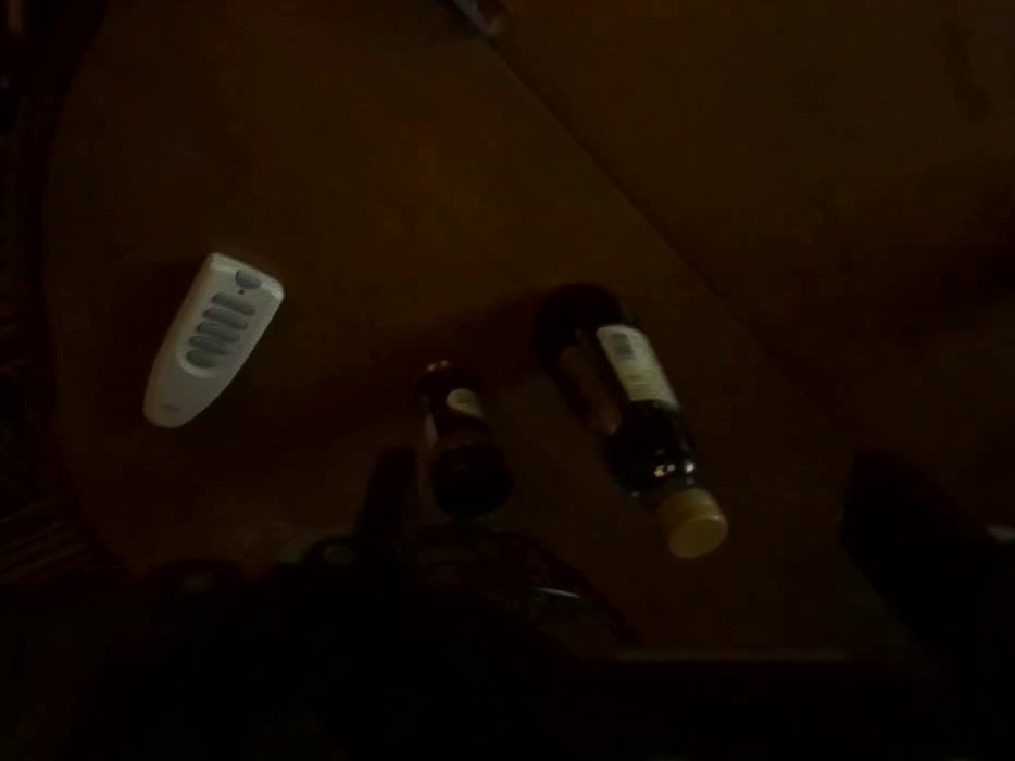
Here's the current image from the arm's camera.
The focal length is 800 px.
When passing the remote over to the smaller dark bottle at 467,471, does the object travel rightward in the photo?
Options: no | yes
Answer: yes
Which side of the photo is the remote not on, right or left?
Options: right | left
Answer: right
